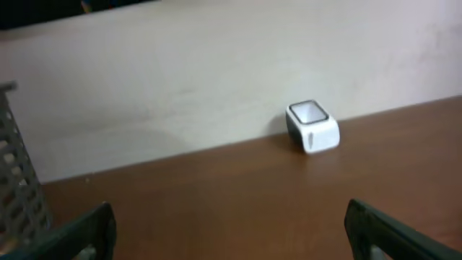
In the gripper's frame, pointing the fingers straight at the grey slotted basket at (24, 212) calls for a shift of 30 cm to the left and 18 cm down.
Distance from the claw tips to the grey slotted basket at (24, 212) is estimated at 39 cm.
